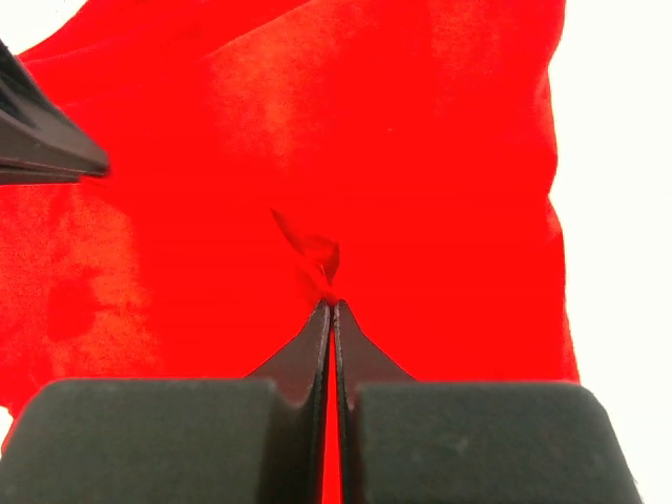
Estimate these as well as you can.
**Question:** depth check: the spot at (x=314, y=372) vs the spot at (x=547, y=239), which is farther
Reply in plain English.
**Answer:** My answer is the spot at (x=547, y=239).

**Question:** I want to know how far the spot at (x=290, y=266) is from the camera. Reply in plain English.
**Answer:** Looks like 0.223 meters.

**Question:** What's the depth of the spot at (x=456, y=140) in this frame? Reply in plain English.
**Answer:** 0.199 meters.

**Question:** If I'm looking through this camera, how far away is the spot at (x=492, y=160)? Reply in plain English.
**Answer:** 0.196 meters.

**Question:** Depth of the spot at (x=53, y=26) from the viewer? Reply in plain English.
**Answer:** I'd estimate 0.248 meters.

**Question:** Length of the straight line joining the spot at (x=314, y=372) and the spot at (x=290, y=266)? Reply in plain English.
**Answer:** Roughly 0.142 meters in a straight line.

